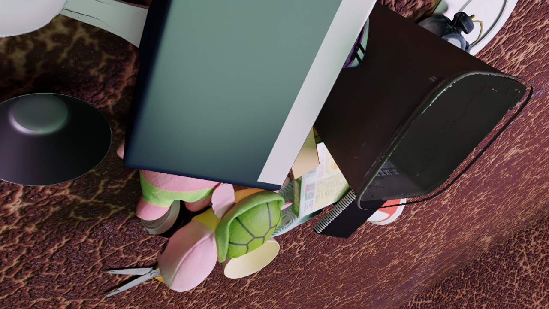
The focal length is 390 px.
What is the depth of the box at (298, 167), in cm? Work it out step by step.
Edges: (235, 189), (315, 131)
Physical size ≈ 16.6 cm
Apparent size = √((315 − 235)² + (189 − 131)²) = 99 px
Depth = focal length × physical size ÷ apparent size = 390 × 16.6 ÷ 99 = 65.4 cm
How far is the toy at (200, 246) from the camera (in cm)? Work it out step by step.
Edges: (158, 252), (278, 251)
Physical size ≈ 17.6 cm
Apparent size = √((278 − 158)² + (252 − 251)²) = 120 px
Depth = focal length × physical size ÷ apparent size = 390 × 17.6 ÷ 120 = 57.2 cm
